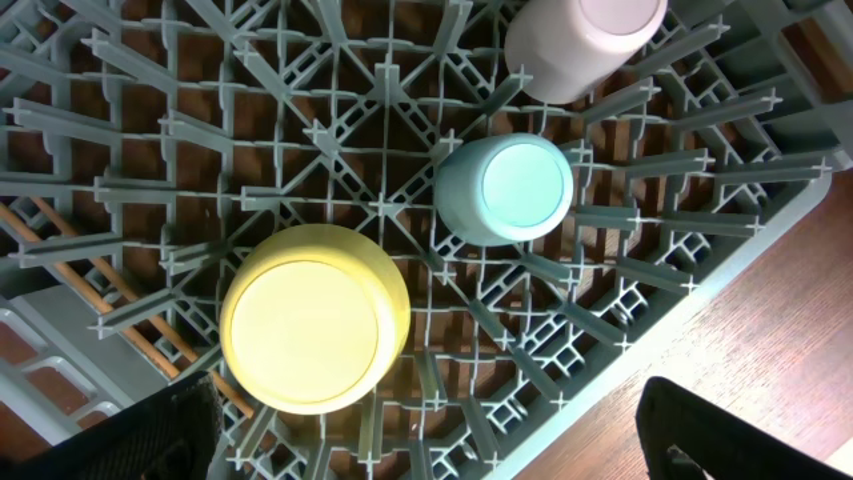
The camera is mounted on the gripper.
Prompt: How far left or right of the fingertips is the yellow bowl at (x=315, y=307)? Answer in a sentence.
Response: Measured sideways from the fingers, the position of the yellow bowl at (x=315, y=307) is 6.0 cm to the left.

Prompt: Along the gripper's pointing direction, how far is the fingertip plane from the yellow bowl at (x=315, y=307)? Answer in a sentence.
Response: The approach depth from the fingertips to the yellow bowl at (x=315, y=307) is about 12.9 cm.

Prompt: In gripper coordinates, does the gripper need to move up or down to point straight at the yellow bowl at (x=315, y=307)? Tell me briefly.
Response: It's down.

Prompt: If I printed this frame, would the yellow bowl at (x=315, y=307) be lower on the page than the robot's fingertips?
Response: No.

